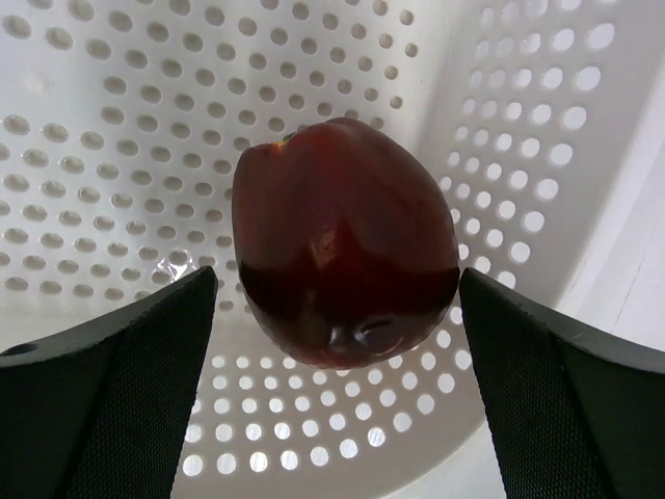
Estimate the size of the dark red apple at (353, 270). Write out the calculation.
Real size ≈ 7.6 cm
Edge pixels: (304, 129), (385, 359)
Size in the image = √((385 − 304)² + (359 − 129)²) = 244 px
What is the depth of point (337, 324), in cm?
11.8
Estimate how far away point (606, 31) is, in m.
0.117
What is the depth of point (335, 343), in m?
0.121
